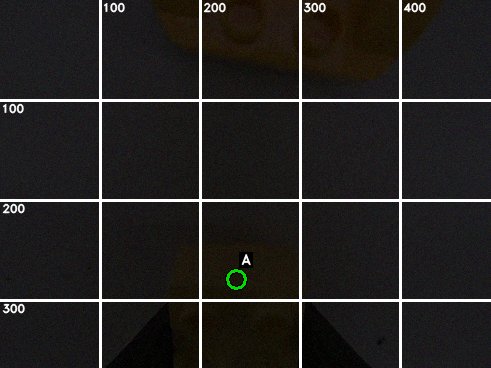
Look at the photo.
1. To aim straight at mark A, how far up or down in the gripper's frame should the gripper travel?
22 millimetres up
